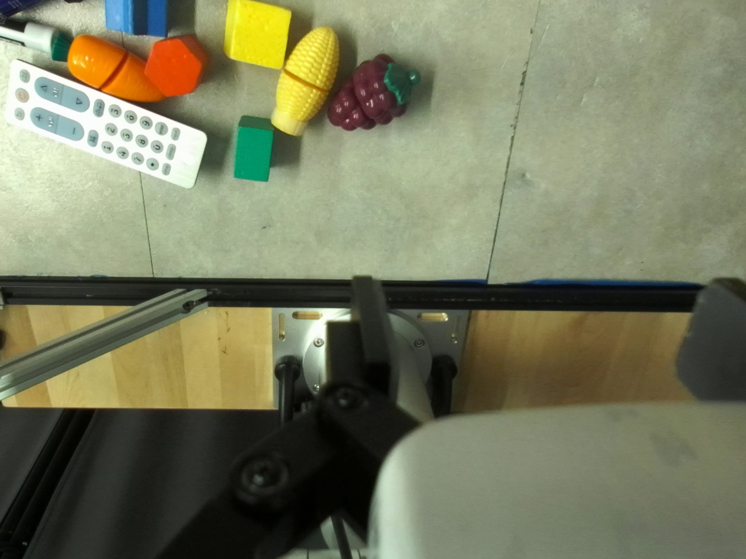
### Moving your eyes downward from the top of the picture, which do you hit first: the yellow block located at <257, 22> or the remote?
The yellow block.

### If the picture were reflected across its vertical centre line, is the yellow block located at <257, 22> then to the left or right of the remote?
Left.

### If the remote and the yellow block located at <257, 22> are sorted by x with reverse=False, which ends up last, the yellow block located at <257, 22> or the remote?
The yellow block.

### Sweeping a ruler's edge bottom-to-top across the picture, which object does it meet first, the yellow block located at <257, 22> or the remote?
The remote.

